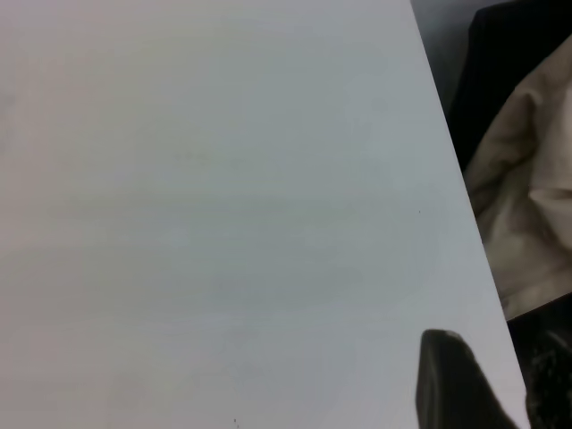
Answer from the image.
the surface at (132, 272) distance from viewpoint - 46.9 cm.
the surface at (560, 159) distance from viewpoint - 66.8 cm.
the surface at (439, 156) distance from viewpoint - 57.7 cm.
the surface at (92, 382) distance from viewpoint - 42.0 cm.
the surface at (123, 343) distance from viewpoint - 43.8 cm.
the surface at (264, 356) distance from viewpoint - 44.8 cm.
